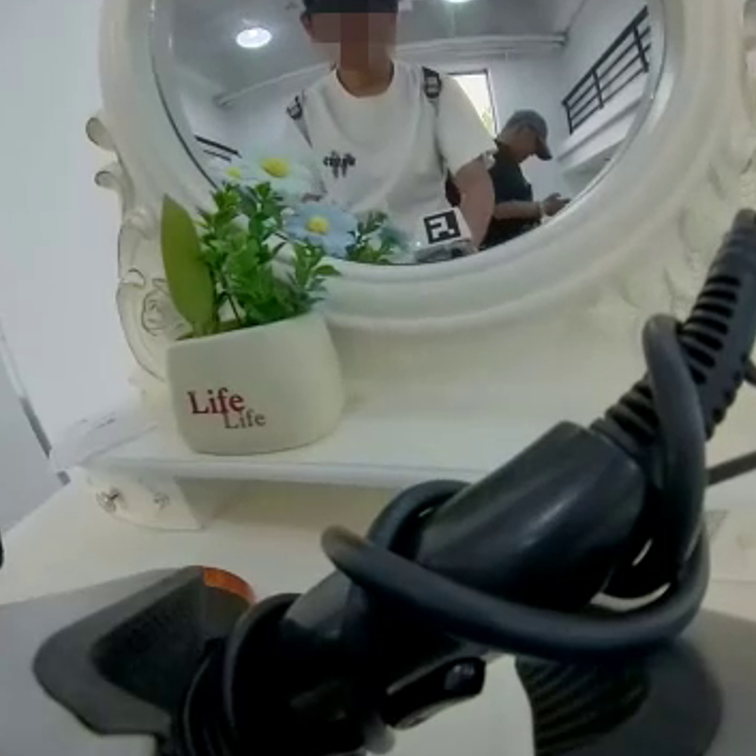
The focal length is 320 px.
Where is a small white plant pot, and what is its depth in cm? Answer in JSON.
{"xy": [253, 390], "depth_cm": 18.2}
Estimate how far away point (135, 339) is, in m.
0.322
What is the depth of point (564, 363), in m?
0.211
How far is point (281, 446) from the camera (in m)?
0.197
